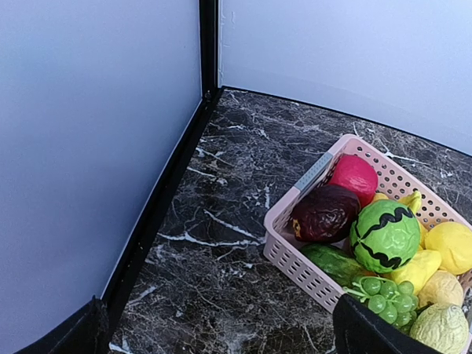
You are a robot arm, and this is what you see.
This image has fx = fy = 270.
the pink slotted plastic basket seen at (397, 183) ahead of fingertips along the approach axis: 231 millimeters.
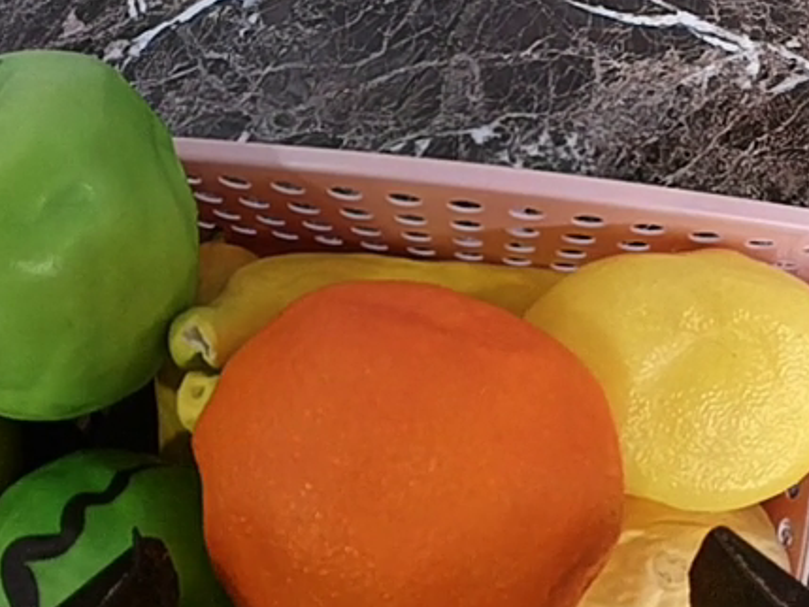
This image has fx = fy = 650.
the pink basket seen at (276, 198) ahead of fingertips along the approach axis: 91 millimeters.
